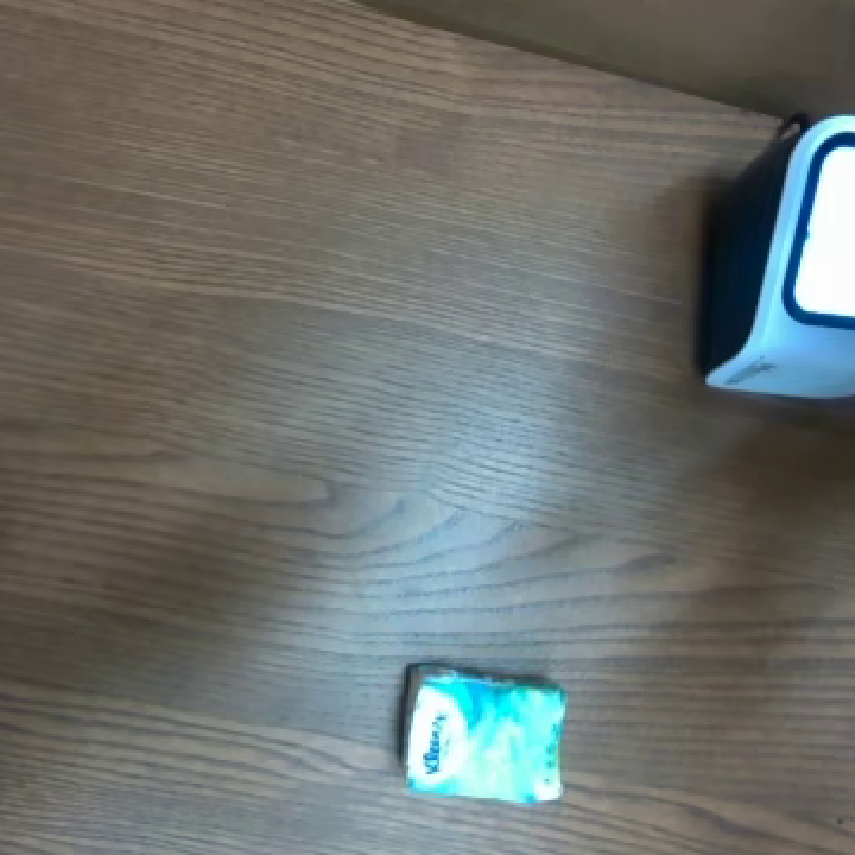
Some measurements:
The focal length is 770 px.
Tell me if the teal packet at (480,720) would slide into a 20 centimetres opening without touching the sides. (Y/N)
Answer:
Y
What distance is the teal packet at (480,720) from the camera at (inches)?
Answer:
14.3 inches.
